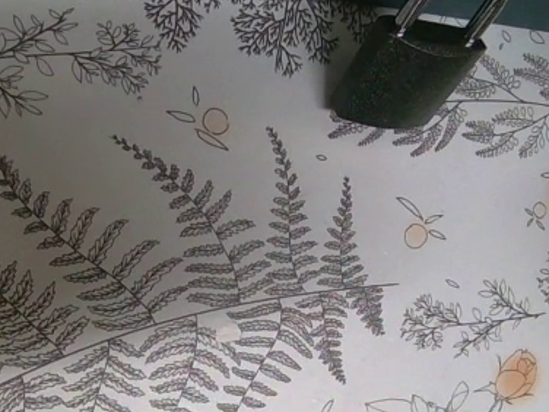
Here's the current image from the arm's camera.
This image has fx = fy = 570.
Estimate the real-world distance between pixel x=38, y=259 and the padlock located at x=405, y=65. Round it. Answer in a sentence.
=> They're about 0.10 m apart.
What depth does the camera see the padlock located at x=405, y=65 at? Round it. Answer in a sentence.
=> It's 0.15 m away.
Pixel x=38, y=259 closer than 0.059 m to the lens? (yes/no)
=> No.
